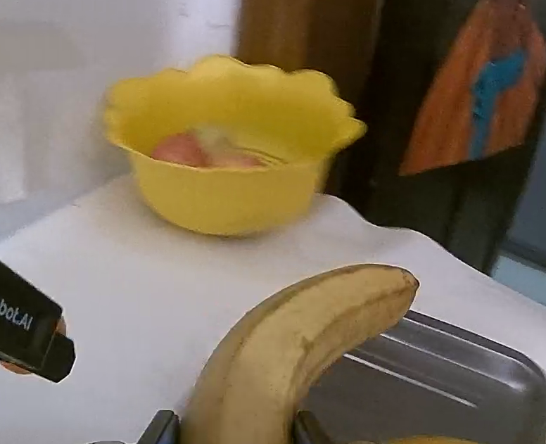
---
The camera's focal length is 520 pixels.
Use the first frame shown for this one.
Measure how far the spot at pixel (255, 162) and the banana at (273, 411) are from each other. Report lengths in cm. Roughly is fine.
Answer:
32
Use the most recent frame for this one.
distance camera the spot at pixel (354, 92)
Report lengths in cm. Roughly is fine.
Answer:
69
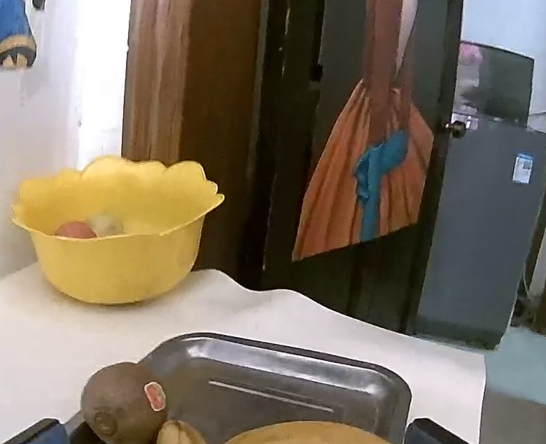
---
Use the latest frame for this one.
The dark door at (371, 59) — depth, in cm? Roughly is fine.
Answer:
98
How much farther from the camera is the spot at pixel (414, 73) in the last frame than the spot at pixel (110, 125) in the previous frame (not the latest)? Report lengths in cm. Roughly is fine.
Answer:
74
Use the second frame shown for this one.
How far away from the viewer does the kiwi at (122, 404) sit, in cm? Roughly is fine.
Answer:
28
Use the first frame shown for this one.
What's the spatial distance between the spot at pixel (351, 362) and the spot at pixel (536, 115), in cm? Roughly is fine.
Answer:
113
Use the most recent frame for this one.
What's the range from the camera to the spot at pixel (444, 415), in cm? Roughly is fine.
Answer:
38
